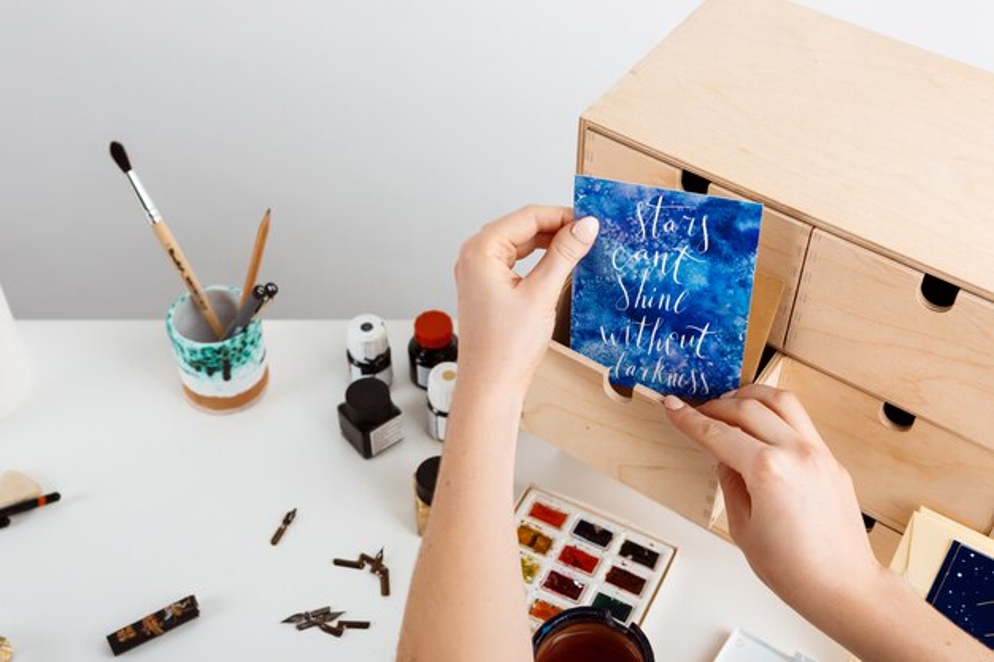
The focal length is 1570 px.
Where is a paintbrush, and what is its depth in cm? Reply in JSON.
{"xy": [169, 242], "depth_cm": 122.7}
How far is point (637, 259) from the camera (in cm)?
106.3
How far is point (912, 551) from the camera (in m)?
1.092
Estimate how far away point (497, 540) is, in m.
0.976
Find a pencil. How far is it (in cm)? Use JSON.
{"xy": [256, 257], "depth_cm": 123.0}
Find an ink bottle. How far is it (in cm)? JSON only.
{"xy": [370, 416], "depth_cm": 123.0}
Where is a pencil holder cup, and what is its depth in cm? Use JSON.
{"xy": [215, 356], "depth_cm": 123.0}
